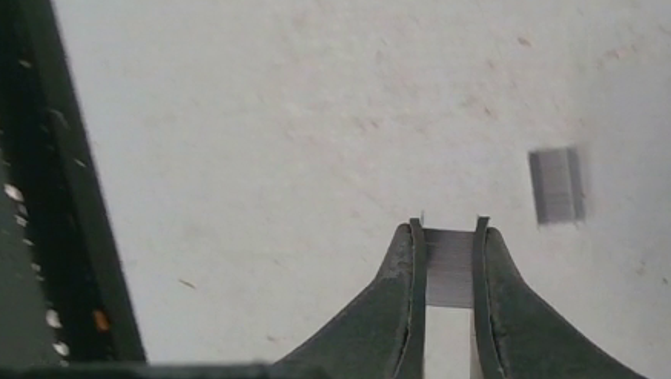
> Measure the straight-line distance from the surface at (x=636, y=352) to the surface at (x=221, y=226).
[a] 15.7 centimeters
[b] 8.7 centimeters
a
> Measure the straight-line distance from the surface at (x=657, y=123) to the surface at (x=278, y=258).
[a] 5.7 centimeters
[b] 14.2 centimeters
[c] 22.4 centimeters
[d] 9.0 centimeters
b
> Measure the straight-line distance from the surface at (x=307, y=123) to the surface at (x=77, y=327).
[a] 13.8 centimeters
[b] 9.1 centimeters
a
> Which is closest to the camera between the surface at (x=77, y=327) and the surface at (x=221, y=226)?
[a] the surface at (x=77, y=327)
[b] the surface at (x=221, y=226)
b
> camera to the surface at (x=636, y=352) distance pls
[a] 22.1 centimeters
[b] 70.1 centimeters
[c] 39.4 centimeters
a
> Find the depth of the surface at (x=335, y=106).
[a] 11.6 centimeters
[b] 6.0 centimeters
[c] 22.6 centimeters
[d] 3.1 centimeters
c
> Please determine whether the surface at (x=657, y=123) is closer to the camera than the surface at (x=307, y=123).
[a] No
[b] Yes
b
